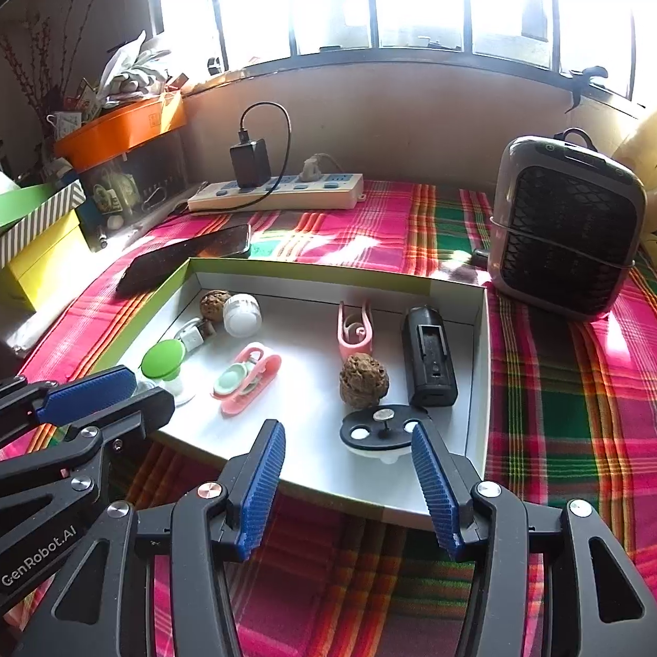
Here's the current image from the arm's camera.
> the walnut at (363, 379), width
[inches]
Roughly 1.0in.
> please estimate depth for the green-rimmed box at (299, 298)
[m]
I'd say 0.248m.
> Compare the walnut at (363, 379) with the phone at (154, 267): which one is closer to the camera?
The walnut is the nearer one.
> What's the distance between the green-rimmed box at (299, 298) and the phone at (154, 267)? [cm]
It comes to 19.0cm.
